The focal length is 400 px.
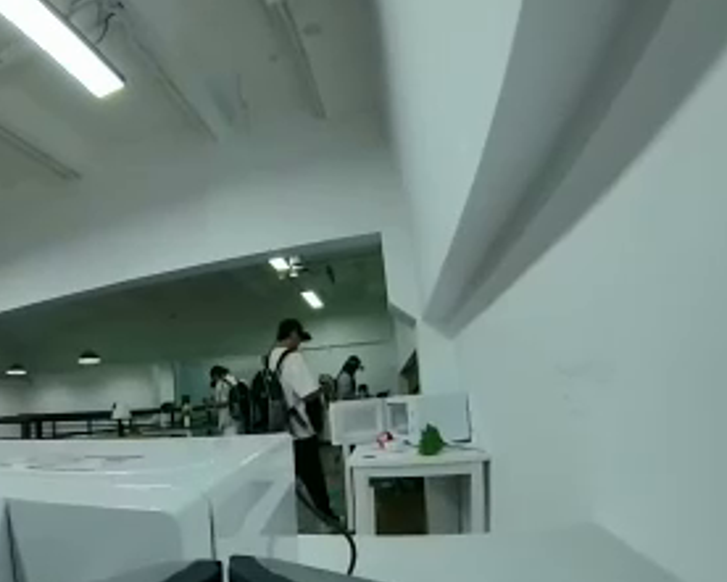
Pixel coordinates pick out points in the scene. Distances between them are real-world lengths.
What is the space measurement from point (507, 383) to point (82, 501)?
1.46 m

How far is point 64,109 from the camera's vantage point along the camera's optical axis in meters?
2.39

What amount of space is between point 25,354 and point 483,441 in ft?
16.39

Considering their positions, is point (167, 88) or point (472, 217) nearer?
point (472, 217)

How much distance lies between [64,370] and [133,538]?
513.4 centimetres

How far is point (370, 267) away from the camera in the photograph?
4794mm

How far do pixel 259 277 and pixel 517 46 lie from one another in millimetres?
4083

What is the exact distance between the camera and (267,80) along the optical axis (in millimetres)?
2642

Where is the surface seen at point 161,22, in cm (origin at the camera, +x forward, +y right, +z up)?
(193.9, -102.5, 160.6)

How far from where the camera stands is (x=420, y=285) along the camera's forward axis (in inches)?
94.23

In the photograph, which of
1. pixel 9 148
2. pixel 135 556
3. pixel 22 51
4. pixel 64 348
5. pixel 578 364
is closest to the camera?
pixel 135 556

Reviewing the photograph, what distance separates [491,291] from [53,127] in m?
3.30

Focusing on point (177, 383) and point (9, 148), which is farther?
point (177, 383)

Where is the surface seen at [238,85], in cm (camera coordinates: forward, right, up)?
(262.8, -79.1, 147.1)

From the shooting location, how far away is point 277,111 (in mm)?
2987

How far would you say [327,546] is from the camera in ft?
2.15

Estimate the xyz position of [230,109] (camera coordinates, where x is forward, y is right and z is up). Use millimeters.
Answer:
(2827, -918, 1398)

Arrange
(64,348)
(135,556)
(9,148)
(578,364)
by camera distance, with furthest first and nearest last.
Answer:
(64,348) > (9,148) > (578,364) > (135,556)

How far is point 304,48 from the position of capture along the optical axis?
2.30m

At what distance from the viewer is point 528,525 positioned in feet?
3.66

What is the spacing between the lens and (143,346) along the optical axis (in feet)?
13.16

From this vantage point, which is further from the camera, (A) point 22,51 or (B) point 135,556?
(A) point 22,51

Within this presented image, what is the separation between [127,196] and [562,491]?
11.564ft
